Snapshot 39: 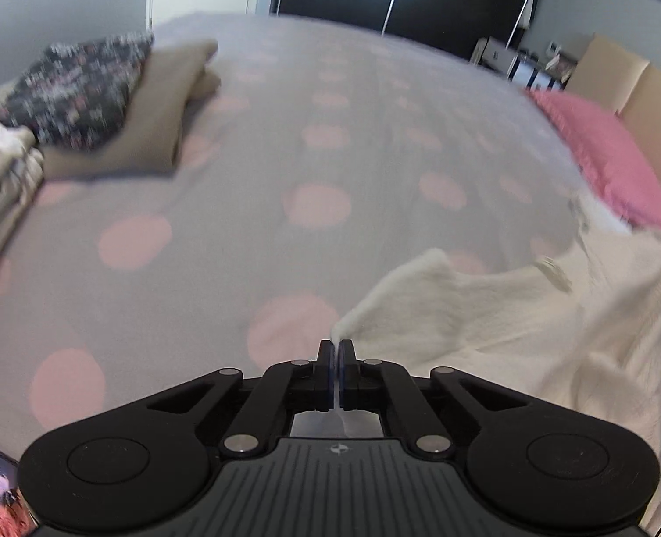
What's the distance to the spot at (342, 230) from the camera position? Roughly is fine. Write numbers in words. three hundred twenty-seven millimetres
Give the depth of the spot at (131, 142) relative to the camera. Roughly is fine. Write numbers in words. two hundred ninety-one millimetres
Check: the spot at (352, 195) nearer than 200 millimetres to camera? nope
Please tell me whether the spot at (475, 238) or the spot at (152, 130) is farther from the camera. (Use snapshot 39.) the spot at (475, 238)
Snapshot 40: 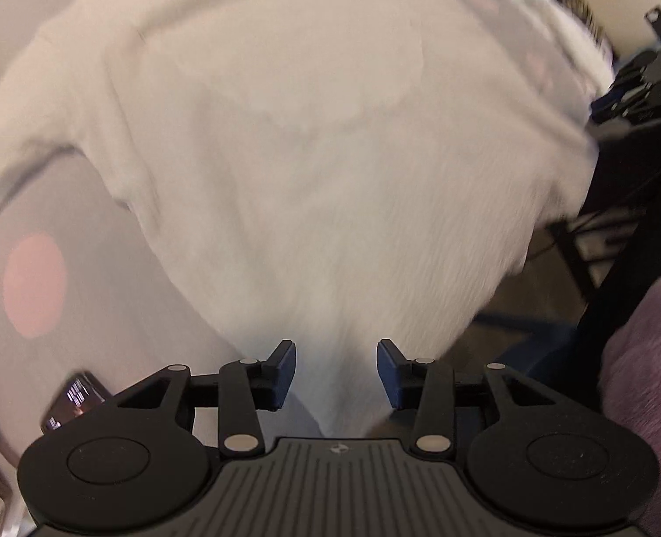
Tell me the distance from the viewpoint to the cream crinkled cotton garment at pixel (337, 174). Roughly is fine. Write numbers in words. two hundred thirty-nine millimetres
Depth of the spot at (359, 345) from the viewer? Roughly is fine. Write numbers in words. two hundred thirty-three millimetres
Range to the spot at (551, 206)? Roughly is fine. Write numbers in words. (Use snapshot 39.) four hundred ninety-five millimetres
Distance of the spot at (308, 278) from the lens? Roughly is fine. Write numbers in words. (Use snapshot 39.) two hundred eighty-two millimetres
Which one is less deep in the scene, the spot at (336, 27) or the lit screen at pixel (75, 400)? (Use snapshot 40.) the lit screen at pixel (75, 400)
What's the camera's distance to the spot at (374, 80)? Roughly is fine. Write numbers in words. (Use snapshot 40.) two hundred sixty-two millimetres
